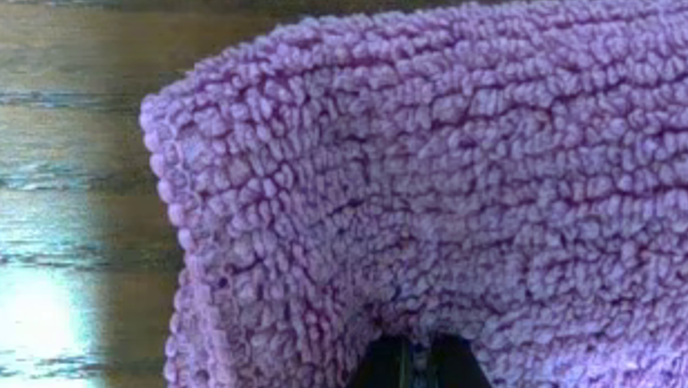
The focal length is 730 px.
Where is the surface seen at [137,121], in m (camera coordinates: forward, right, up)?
(0.092, -0.025, 0.009)

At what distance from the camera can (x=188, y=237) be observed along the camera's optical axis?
0.278 ft

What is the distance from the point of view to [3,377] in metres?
0.099

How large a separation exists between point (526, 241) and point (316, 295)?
26mm

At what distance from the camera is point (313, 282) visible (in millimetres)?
88

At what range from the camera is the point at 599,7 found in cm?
8.5

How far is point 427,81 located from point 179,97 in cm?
2.8

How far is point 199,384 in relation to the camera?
95mm

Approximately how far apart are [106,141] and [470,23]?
0.154ft

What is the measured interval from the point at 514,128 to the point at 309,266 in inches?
1.15

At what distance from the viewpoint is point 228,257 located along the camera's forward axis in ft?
0.278

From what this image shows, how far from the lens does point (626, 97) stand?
86 millimetres

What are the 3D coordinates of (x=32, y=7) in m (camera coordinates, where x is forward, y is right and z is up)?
(0.088, -0.037, 0.022)

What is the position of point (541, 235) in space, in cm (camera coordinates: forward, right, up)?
(8.8, 2.4, -0.5)

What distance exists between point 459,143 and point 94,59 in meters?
0.045

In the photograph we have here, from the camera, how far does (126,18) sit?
3.49 inches

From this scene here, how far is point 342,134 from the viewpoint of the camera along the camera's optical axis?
0.085m
